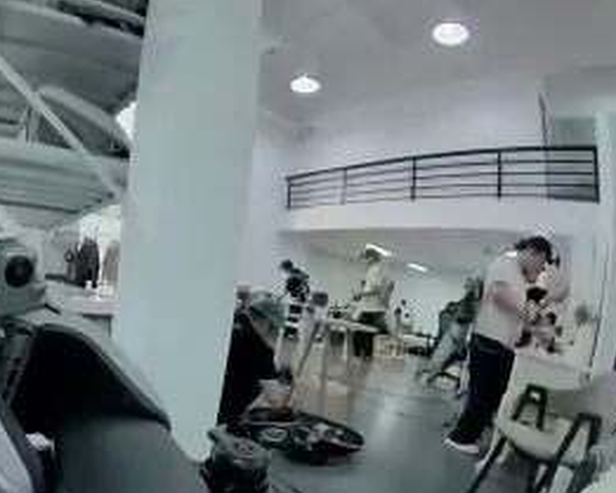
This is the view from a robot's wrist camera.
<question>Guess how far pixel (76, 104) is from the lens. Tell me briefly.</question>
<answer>The distance between the lens and pixel (76, 104) is 93 centimeters.</answer>
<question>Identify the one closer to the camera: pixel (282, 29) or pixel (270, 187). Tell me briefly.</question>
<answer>In the comparison between pixel (282, 29) and pixel (270, 187), the closer to the camera is pixel (282, 29).</answer>
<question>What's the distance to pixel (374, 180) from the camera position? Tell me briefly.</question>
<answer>From the lens, pixel (374, 180) is about 726 centimeters away.</answer>
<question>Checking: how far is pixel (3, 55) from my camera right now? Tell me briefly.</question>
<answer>In this image, the depth of pixel (3, 55) is roughly 90 centimeters.</answer>
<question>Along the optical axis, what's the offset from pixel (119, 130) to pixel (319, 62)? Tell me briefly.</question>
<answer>The distance from the camera to pixel (319, 62) exceeds that to pixel (119, 130) by 548 centimeters.</answer>
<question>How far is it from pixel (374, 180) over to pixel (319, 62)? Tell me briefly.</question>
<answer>The vector from pixel (374, 180) to pixel (319, 62) has a length of 226 centimeters.</answer>
